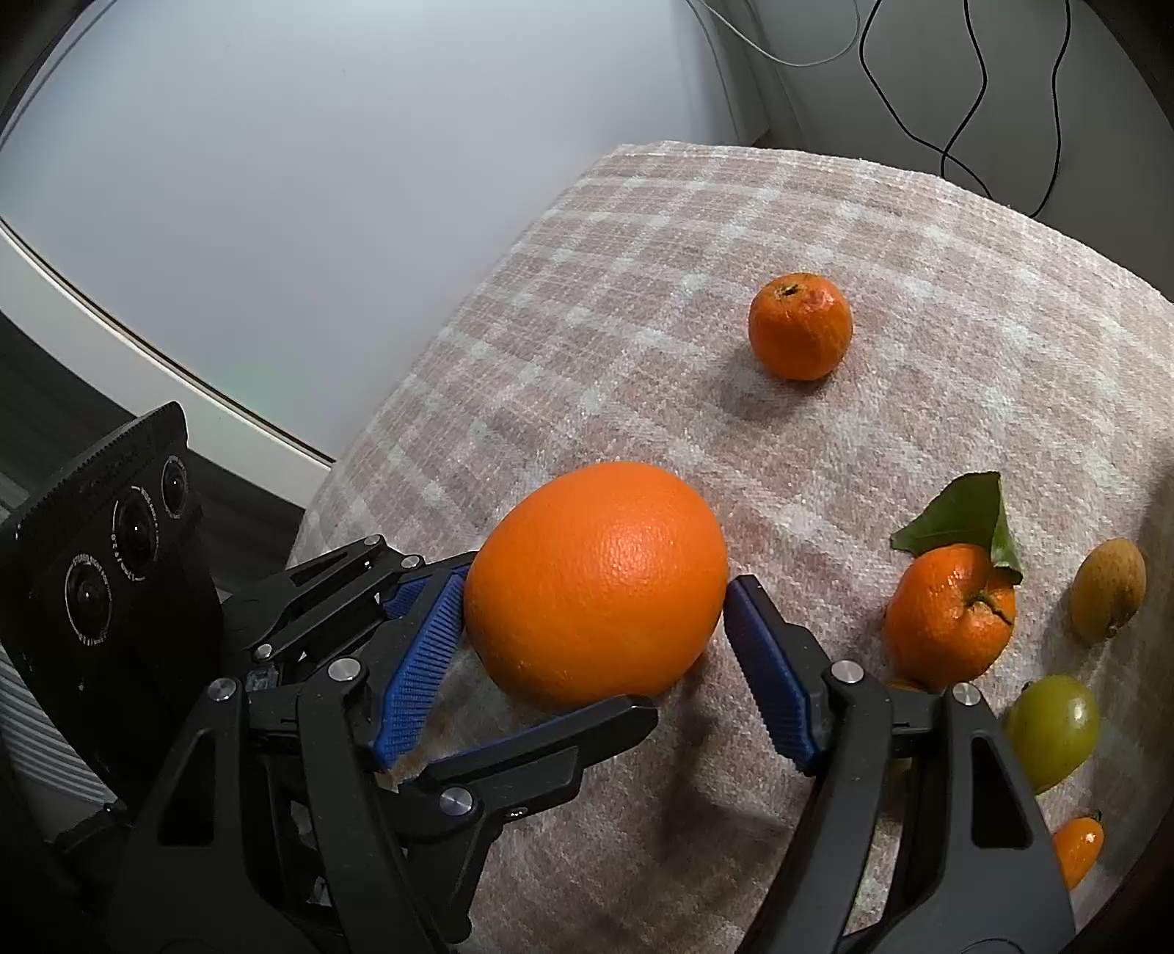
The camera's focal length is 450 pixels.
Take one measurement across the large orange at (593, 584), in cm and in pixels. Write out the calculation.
Actual span: about 6.6 cm
Edge pixels: (465, 604), (726, 564)
Span in pixels = sqrt((726 - 465)^2 + (604 - 564)^2) = 264 px
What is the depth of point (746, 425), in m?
0.156
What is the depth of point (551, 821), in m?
0.119
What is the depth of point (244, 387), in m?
0.235
